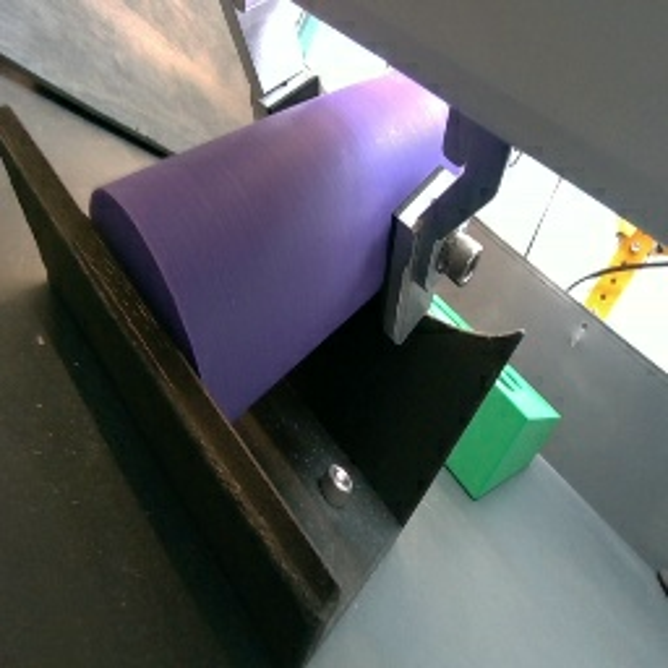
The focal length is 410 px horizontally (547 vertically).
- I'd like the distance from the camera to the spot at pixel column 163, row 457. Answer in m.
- Roughly 0.10m
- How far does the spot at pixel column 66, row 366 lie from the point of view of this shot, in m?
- Roughly 0.11m
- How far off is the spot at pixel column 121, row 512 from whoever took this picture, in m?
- Roughly 0.09m
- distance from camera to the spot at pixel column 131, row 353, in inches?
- Roughly 3in
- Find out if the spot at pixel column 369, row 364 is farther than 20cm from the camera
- No
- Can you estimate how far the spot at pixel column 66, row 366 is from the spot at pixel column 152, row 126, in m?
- Roughly 0.26m
